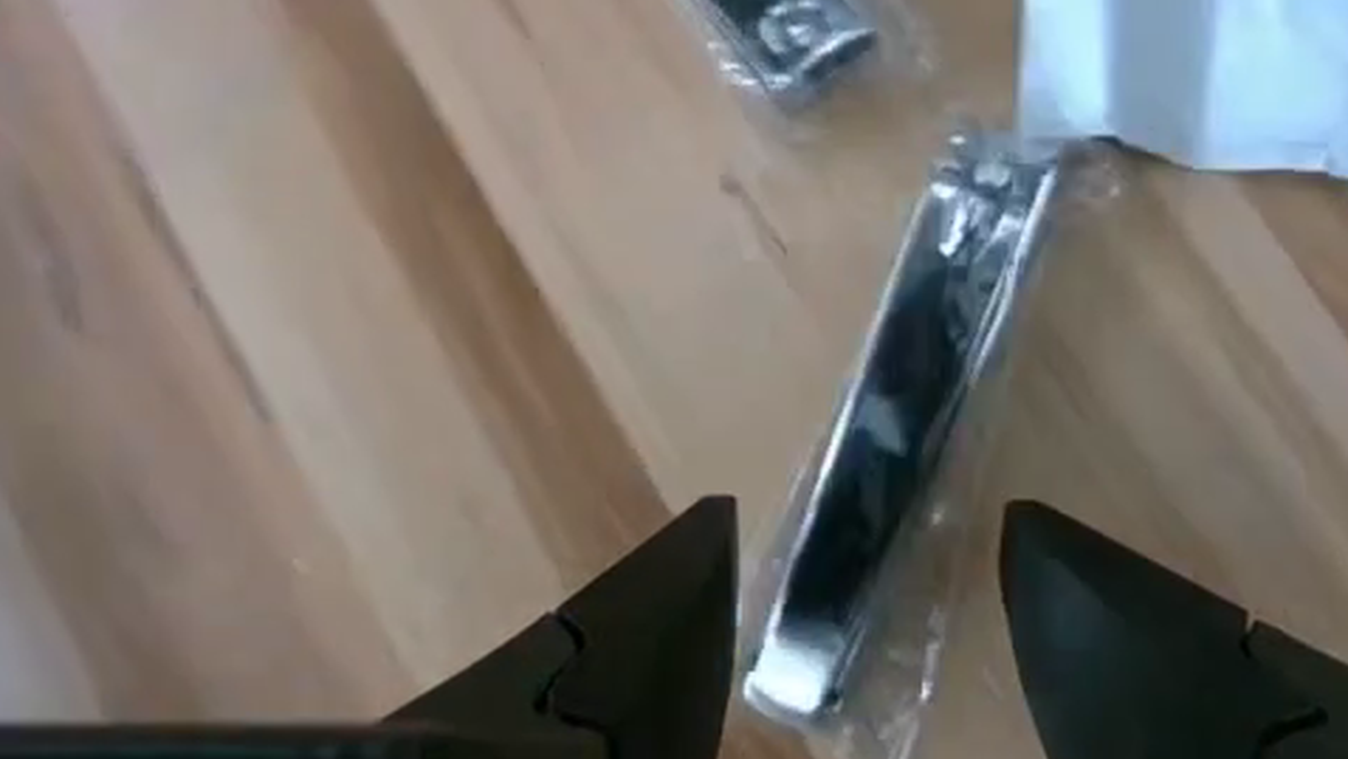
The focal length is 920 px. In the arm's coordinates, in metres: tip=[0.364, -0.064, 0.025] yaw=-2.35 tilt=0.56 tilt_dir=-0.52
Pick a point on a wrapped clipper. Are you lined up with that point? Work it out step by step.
Wrapped clipper: pixel (901, 419)
Going straight down, the gripper lands at: (880, 557)
Gap right in the picture ~ 0.003 m
Gap up in the picture ~ 0.017 m
Picture right, in the arm's axes = (cos(yaw), sin(yaw)) = (cos(-2.35), sin(-2.35)) = (-0.703, -0.711)
Picture up, in the arm's axes = (-sin(yaw), cos(yaw)) = (0.711, -0.703)
Move = gap right * picture right + gap up * picture up = 0.003 * (-0.703, -0.711) + 0.017 * (0.711, -0.703) = (0.010, -0.014) m
New position = tip + move = (0.364, -0.064) + (0.010, -0.014) = (0.374, -0.078) m
Distance to move = sqrt(0.010**2 + (-0.014)**2) = 0.017 m
Lined up (within 0.02 m)? 0.017 < 0.02, so yes
